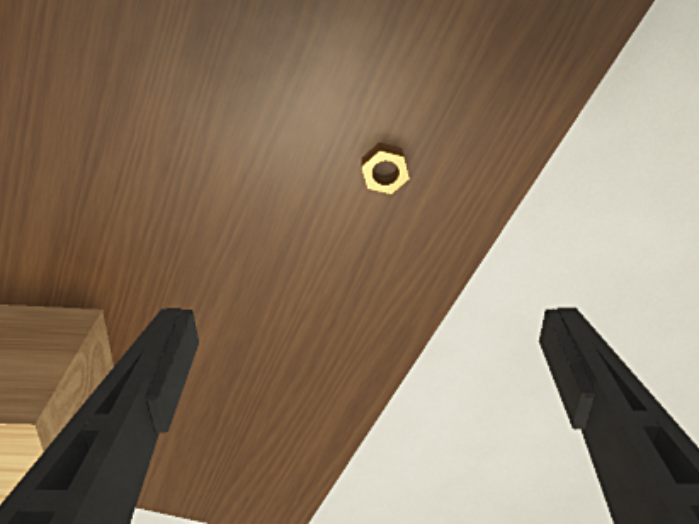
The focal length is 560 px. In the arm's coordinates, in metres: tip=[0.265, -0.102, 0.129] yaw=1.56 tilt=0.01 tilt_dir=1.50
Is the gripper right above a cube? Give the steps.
Cube: at (5, 397)
Where the gripper would land: (363, 151)
Error right in the image ≈ -0.105 m
Error up in the image ≈ -0.060 m
Image right, in the arm's axes = (cos(yaw), sin(yaw)) = (cos(1.56), sin(1.56)) = (0.011, 1.000)
Image up, in the arm's axes = (-sin(yaw), cos(yaw)) = (-1.000, 0.011)
Move = error right × image right + error up × image up = -0.105 × (0.011, 1.000) + (-0.060) × (-1.000, 0.011) = (0.059, -0.106) m
Goal = tip + move = (0.265, -0.102) + (0.059, -0.106) = (0.324, -0.208) m
Distance to move = √(0.059² + (-0.106)²) = 0.121 m
Lined up (within 0.02 m)? 0.121 ≥ 0.02, so no
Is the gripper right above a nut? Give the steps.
Nut: at (390, 179)
Where the gripper would land: (363, 151)
Error right in the image ≈ 0.009 m
Error up in the image ≈ -0.008 m
Image right, in the arm's axes = (cos(yaw), sin(yaw)) = (cos(1.56), sin(1.56)) = (0.011, 1.000)
Image up, in the arm's axes = (-sin(yaw), cos(yaw)) = (-1.000, 0.011)
Move = error right × image right + error up × image up = 0.009 × (0.011, 1.000) + (-0.008) × (-1.000, 0.011) = (0.008, 0.009) m
Goal = tip + move = (0.265, -0.102) + (0.008, 0.009) = (0.273, -0.093) m
Distance to move = √(0.008² + 0.009²) = 0.012 m
Lined up (within 0.02 m)? 0.012 < 0.02, so yes
